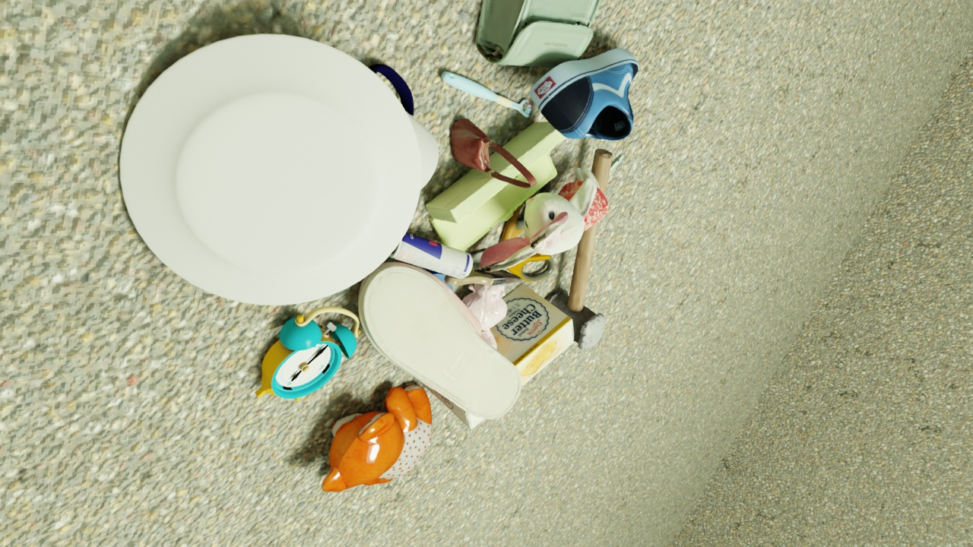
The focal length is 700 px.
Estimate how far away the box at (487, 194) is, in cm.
83.7
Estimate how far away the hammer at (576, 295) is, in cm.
102.9
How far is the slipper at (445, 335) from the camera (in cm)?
85.4
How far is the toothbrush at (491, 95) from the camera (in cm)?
77.3
